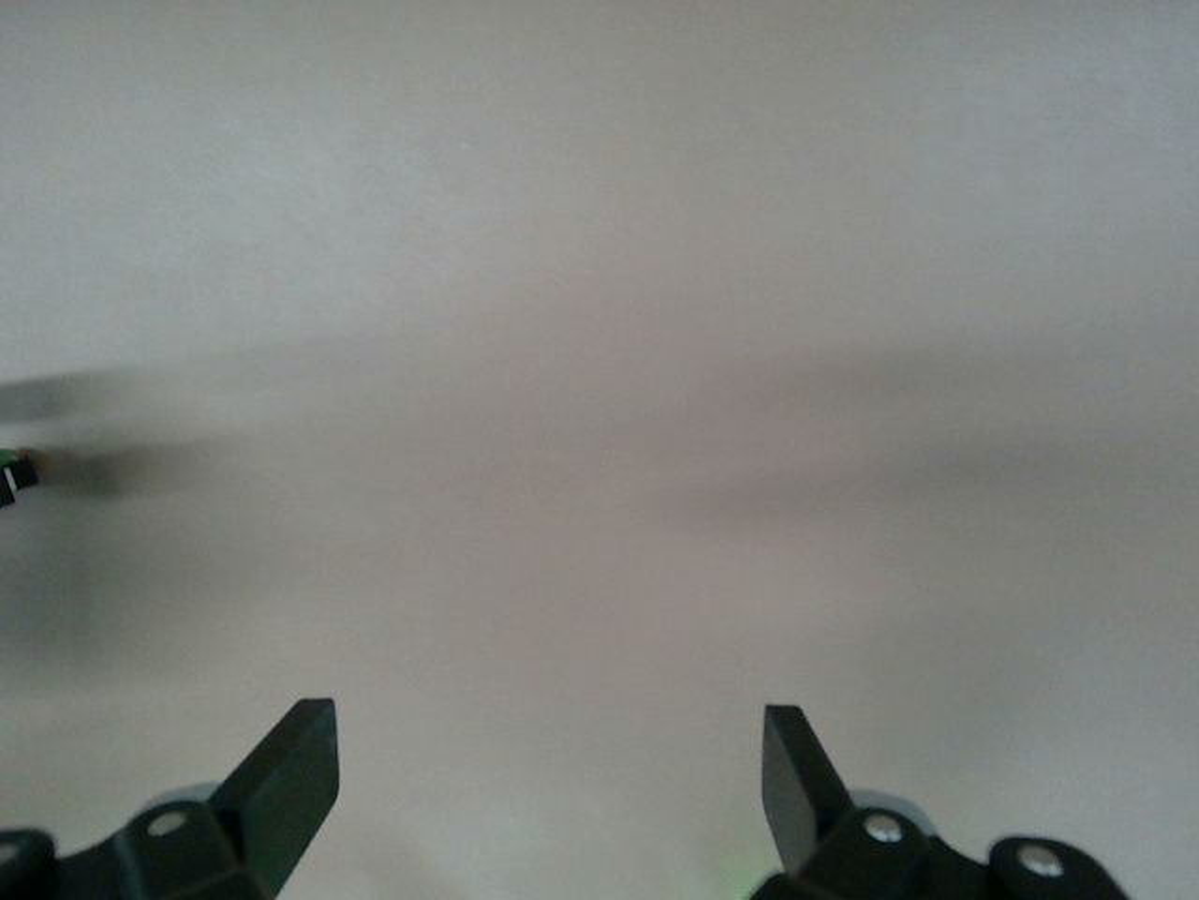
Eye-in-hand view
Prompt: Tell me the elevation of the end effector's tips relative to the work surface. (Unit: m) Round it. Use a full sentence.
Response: To bring its tips level with the work surface, the hand must descend 0.40 m.

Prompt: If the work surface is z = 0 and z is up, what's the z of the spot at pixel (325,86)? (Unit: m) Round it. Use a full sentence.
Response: Relative to the work surface, the height of the spot at pixel (325,86) is 0.00 m.

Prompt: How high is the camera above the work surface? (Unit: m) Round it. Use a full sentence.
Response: The lens's height over the work surface is 0.54 m.

